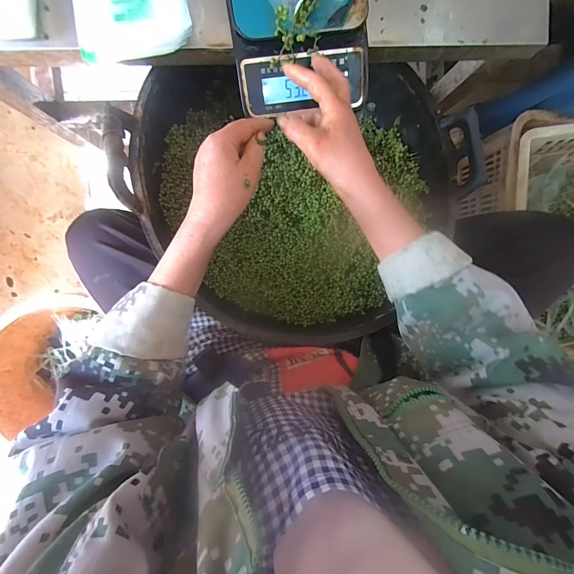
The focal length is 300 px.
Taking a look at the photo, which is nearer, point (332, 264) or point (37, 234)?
point (332, 264)

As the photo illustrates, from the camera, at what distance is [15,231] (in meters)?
0.808

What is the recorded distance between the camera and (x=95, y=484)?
7.63 inches

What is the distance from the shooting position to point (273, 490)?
0.183 meters

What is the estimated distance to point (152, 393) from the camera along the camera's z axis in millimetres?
275

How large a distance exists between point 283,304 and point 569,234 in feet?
1.290

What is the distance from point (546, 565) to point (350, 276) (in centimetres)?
36.5

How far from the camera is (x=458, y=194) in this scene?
17.23 inches

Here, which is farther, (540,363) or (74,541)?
(540,363)

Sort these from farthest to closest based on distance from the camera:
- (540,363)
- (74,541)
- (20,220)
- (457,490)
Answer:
(20,220) > (540,363) > (457,490) > (74,541)

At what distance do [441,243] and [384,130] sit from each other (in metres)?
0.341

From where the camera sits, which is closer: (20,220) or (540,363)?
(540,363)

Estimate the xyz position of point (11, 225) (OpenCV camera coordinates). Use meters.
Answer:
(-0.729, -0.162, 0.807)

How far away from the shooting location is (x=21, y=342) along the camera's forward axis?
747mm

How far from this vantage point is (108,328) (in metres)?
0.276

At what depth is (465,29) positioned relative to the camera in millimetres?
391

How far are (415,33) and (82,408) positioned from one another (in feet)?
1.801

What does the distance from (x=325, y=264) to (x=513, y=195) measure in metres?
0.407

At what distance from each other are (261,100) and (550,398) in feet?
1.343

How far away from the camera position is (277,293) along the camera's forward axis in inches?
18.77

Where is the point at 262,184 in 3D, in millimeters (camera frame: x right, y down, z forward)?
(-38, -156, 466)

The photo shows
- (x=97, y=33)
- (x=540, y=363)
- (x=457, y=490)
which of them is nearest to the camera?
(x=457, y=490)

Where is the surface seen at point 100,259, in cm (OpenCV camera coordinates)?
(-27.3, -4.1, 44.7)
